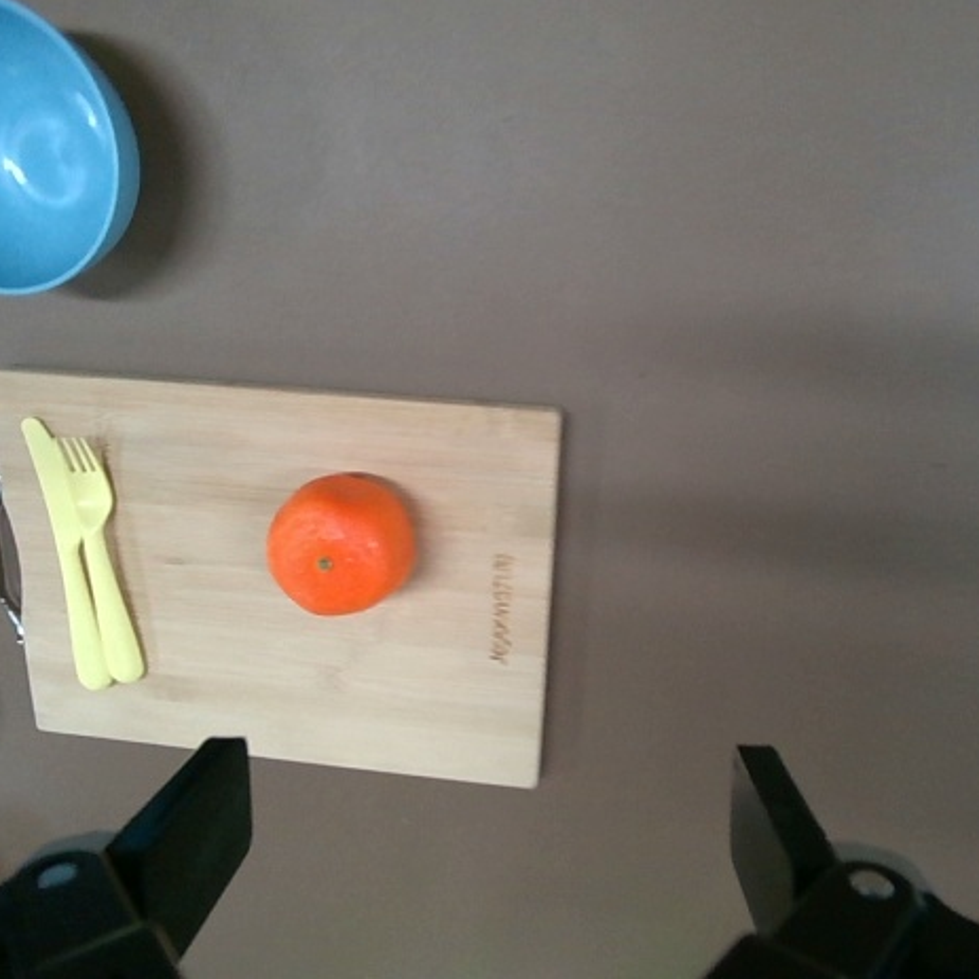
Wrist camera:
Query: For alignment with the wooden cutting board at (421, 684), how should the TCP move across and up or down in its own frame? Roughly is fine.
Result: Move 6 cm to the left and 9 cm down.
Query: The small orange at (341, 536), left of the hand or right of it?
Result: It's left for the small orange at (341, 536).
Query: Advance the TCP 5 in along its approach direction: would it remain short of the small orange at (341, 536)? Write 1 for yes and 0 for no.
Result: 1
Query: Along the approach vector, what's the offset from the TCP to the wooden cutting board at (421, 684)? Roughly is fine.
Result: 32 cm more.
